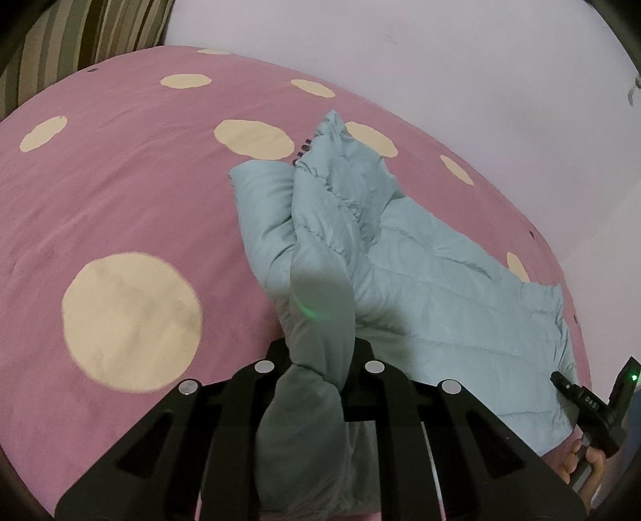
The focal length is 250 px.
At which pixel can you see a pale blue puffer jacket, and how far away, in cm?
(421, 289), 18.1 cm

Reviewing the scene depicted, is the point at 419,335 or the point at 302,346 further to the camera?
the point at 419,335

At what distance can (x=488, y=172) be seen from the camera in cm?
60.9

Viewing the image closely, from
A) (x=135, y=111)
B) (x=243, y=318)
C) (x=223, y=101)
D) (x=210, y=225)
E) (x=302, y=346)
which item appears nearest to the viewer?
(x=302, y=346)

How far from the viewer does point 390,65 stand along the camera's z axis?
50.0 centimetres

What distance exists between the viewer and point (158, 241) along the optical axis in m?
0.155

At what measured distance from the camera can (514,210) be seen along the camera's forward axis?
1.994 ft

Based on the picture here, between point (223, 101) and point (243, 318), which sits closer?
point (243, 318)

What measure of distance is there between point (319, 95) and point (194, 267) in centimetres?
50.8

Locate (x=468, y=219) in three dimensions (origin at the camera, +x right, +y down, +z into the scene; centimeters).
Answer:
(27.7, -7.7, 38.7)

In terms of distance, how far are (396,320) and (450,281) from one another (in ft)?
0.268

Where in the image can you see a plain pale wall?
[441, 60]

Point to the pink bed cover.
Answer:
(120,192)

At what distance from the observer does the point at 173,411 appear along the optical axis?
4.9cm

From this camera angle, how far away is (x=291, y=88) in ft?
1.471

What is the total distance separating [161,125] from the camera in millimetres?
227

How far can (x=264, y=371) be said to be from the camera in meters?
0.070

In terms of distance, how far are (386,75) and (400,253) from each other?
62.3cm

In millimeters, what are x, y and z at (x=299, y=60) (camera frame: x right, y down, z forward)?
(-57, -602, 551)

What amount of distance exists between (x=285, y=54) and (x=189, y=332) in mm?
790
